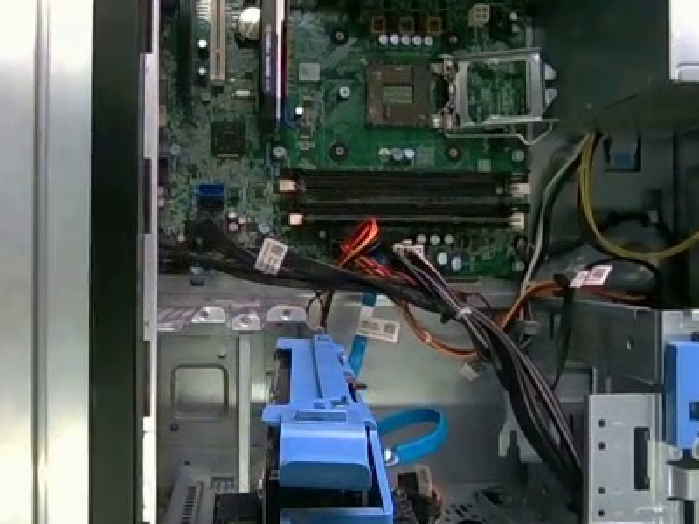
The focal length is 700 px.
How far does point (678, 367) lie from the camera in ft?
1.044

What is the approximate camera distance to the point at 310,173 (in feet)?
1.440

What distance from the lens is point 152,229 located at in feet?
0.929

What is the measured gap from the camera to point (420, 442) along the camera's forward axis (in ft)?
0.965

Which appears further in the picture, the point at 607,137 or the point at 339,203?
the point at 607,137

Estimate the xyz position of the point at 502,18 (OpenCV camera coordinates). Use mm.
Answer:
(99, -160, 462)

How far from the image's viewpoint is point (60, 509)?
43.5 cm

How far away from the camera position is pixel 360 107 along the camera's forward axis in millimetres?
451

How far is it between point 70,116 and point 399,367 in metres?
0.274

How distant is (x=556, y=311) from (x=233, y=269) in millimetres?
194

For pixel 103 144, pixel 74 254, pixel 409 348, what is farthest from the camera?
pixel 409 348

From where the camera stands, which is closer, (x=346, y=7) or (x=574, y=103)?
(x=574, y=103)

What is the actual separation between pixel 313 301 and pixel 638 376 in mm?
171

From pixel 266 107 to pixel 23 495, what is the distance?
29.5cm

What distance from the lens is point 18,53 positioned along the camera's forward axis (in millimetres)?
431

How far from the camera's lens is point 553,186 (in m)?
0.466

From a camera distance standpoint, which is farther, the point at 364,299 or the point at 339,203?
the point at 339,203

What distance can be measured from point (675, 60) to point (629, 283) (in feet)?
0.530

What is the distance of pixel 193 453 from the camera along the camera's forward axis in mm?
446

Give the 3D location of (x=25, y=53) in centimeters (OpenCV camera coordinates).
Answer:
(-21.2, -13.7, 43.2)

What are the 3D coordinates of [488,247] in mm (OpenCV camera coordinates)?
(90, -10, 465)

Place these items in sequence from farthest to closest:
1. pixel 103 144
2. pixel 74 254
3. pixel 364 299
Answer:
1. pixel 74 254
2. pixel 364 299
3. pixel 103 144

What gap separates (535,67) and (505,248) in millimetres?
116
